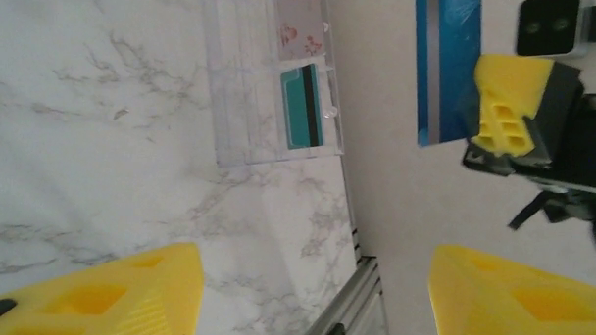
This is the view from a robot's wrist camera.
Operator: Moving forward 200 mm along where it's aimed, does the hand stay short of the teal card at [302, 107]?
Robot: Yep.
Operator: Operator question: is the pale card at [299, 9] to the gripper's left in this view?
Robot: Yep.
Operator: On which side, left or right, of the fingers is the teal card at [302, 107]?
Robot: Left.
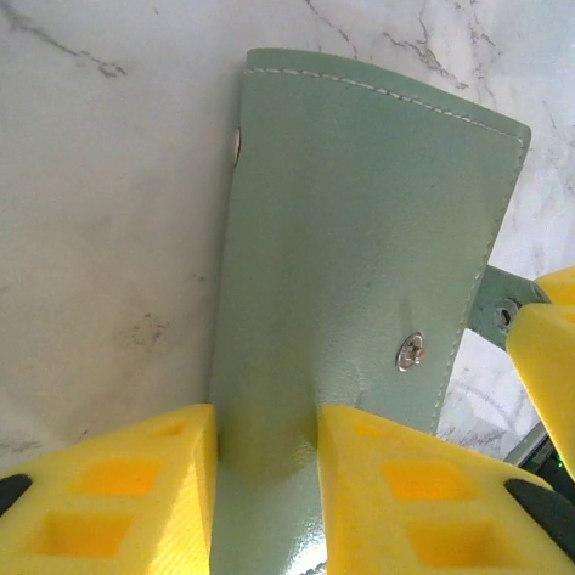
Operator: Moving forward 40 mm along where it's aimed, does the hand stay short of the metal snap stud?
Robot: Nope.
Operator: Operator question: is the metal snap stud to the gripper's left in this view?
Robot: Nope.
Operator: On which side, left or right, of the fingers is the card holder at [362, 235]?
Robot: Right.
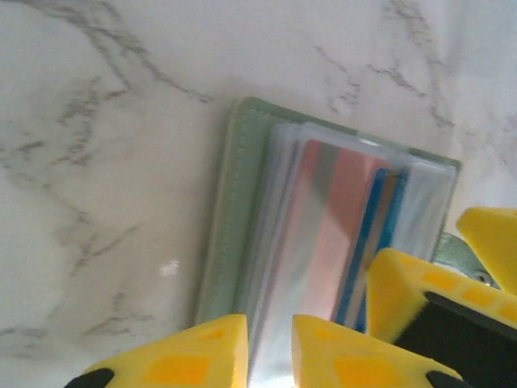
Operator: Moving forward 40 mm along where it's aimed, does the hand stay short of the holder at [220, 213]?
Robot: Nope.
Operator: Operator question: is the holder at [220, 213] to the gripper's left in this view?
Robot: Yep.
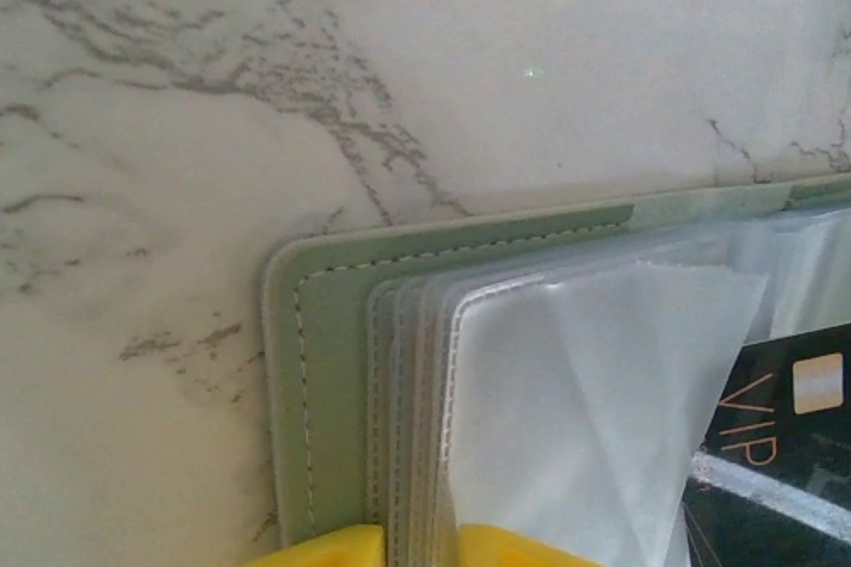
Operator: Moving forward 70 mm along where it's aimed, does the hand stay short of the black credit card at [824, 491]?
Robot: Nope.
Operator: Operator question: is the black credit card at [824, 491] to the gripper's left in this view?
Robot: Nope.
